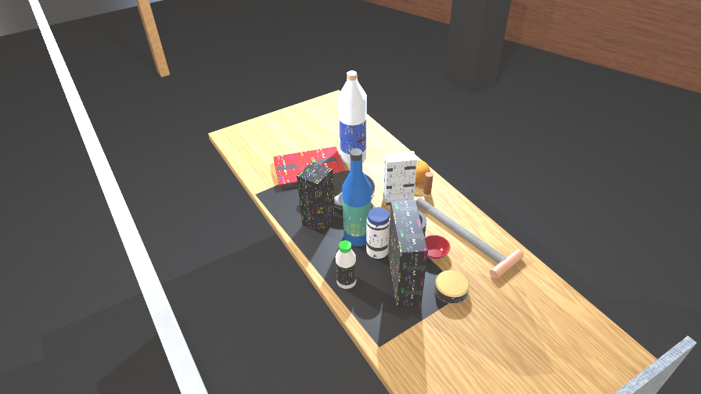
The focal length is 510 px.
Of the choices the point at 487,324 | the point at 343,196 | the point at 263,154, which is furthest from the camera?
the point at 263,154

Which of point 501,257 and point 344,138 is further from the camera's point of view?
point 344,138

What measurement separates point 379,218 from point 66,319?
1803mm

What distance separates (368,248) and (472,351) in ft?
1.234

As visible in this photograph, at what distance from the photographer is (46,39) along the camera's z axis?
3.721ft

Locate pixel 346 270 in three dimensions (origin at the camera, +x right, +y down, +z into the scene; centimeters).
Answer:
(-0.9, 18.3, 126.4)

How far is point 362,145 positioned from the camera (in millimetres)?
1656

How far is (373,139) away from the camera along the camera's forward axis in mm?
1793

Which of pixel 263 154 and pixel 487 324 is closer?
pixel 487 324

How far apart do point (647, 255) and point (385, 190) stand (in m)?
1.759

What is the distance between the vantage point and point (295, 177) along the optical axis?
1615mm

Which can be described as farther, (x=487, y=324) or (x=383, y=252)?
(x=383, y=252)

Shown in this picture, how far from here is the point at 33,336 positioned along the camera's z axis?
7.473 feet

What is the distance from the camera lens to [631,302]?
234.8cm

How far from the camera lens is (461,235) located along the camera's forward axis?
4.671ft

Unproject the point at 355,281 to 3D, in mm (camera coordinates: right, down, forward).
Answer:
(13, 218, 1318)

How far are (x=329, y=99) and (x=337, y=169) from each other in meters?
0.461

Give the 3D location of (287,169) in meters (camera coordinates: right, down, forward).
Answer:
(-0.203, -0.090, 1.645)

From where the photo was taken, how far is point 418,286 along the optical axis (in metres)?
1.219

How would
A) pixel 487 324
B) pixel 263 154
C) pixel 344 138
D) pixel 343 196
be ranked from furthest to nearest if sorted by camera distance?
1. pixel 263 154
2. pixel 344 138
3. pixel 343 196
4. pixel 487 324

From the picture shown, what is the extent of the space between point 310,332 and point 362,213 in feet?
3.622

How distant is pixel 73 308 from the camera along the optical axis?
2386 millimetres

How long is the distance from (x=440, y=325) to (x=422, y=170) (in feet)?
1.689
